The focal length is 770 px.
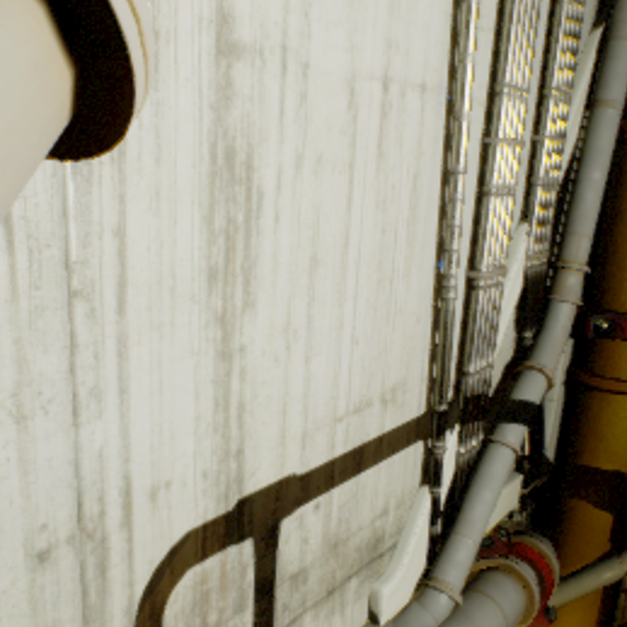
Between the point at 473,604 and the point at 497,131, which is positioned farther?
the point at 473,604

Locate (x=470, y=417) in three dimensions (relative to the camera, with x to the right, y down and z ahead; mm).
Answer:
(1119, 785, 5571)

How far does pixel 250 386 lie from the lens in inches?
138

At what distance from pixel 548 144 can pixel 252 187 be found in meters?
3.31

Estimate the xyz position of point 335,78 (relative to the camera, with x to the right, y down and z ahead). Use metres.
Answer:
(0.09, -1.03, 3.75)

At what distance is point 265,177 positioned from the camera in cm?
340

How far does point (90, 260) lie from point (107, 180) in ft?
0.89

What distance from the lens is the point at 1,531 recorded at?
96.0 inches

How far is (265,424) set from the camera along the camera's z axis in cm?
364

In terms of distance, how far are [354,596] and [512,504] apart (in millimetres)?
2675

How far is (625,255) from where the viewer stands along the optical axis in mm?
7105

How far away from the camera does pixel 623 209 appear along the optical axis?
7109 mm

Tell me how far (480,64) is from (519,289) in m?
1.76

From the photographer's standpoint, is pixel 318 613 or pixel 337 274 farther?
pixel 318 613

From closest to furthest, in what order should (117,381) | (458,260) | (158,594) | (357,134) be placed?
(117,381) < (158,594) < (357,134) < (458,260)

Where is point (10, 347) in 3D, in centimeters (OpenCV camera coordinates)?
(-96, 12, 241)

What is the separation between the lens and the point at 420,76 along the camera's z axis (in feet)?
14.5

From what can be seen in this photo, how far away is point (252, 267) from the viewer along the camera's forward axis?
134 inches

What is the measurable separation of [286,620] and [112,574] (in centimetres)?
150

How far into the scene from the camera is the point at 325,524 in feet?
14.0

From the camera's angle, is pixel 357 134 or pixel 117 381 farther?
pixel 357 134

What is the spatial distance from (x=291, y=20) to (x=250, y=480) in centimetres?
200

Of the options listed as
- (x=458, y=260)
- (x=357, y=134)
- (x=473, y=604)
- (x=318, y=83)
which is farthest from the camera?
(x=473, y=604)
